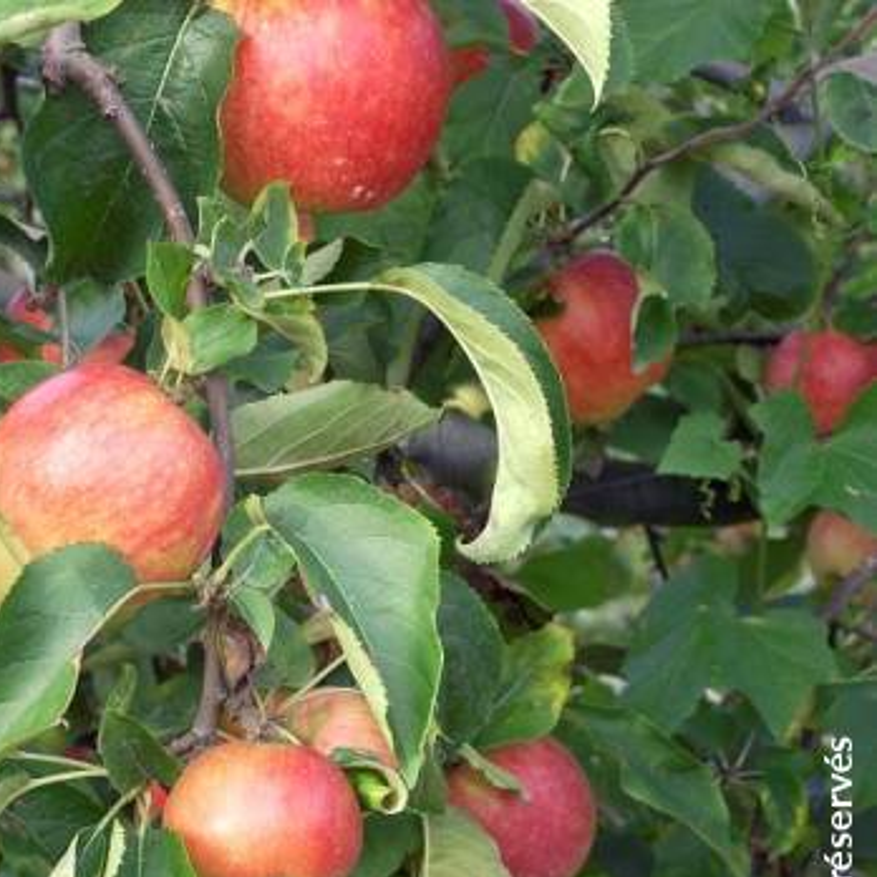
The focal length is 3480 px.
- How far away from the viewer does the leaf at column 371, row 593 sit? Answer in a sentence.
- From the lens, the leaf at column 371, row 593 is about 91.8 centimeters away.
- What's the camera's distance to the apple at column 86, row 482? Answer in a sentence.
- Looking through the camera, the apple at column 86, row 482 is about 93.5 centimeters away.
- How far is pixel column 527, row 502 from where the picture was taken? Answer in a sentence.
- Pixel column 527, row 502 lies at roughly 95.1 centimeters from the camera.
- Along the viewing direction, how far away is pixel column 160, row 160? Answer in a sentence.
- The distance from the camera to pixel column 160, row 160 is 101.5 centimeters.
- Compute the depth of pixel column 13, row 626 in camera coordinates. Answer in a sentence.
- The camera is separated from pixel column 13, row 626 by 90.1 centimeters.
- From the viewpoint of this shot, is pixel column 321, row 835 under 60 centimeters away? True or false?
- false
